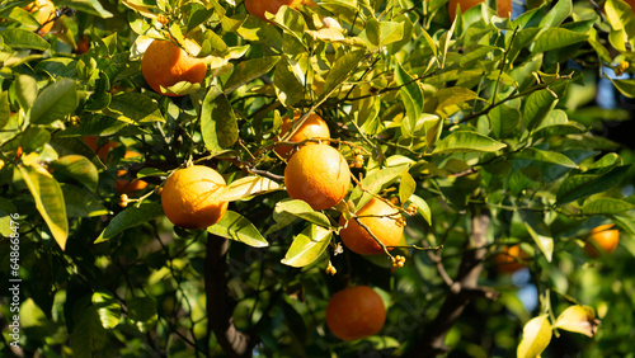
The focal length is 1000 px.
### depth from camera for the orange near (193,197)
111.4 centimeters.

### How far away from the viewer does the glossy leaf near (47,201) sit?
98.0 centimeters.

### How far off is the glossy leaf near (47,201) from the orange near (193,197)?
18.4 centimeters.

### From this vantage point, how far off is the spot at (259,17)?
132.8 centimeters.

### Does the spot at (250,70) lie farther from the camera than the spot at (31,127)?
Yes.

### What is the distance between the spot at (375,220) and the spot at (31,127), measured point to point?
43.5 centimeters.

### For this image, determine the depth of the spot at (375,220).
123.5 centimeters.

